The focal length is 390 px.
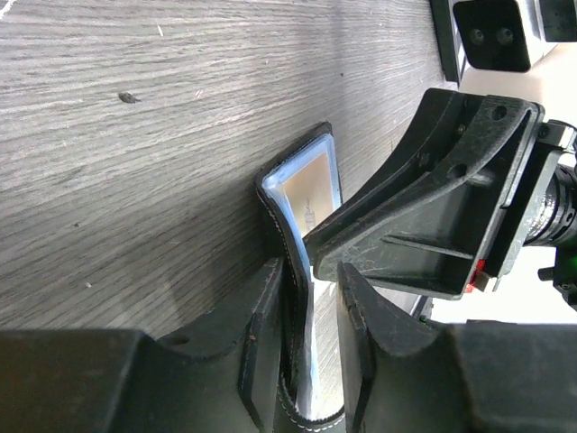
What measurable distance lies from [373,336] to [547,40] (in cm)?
18.7

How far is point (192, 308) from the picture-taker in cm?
16.6

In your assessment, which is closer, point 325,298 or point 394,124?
point 325,298

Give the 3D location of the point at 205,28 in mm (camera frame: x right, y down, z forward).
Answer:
(-31, -71, 149)

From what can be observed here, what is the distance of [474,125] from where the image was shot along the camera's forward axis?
17.8 centimetres

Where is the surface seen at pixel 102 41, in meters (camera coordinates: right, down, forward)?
(-0.054, -0.051, 0.117)

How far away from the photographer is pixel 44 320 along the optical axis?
115 millimetres

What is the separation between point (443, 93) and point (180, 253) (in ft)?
0.513

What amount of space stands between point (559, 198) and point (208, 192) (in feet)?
0.620

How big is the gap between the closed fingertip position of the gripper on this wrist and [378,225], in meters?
0.044

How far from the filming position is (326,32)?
0.227 meters

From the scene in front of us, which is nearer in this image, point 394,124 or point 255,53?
point 255,53

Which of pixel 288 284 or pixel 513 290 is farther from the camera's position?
pixel 513 290

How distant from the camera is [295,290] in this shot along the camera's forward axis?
14.8 centimetres

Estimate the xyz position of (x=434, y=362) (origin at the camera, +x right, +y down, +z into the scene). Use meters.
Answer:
(0.015, 0.015, 0.040)

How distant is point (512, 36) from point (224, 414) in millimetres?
208

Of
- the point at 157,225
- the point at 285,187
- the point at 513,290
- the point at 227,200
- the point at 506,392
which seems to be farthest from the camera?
the point at 513,290

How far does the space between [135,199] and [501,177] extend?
157mm

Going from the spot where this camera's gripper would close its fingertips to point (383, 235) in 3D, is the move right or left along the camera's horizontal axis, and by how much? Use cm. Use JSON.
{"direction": "right", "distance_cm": 3.7}

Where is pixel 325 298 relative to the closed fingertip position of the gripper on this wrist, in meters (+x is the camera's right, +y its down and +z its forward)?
(0.020, 0.041, 0.133)

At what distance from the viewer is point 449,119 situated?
0.651 feet

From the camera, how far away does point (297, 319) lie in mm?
147

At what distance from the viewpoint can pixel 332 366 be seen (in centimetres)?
31.5

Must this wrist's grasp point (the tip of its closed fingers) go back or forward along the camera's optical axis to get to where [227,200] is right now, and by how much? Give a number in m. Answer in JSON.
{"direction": "forward", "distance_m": 0.026}

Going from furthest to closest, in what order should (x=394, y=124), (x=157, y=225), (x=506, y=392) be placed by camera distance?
(x=394, y=124) → (x=157, y=225) → (x=506, y=392)

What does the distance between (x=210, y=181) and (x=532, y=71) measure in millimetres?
169

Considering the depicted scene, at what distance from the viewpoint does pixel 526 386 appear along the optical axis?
3.0cm
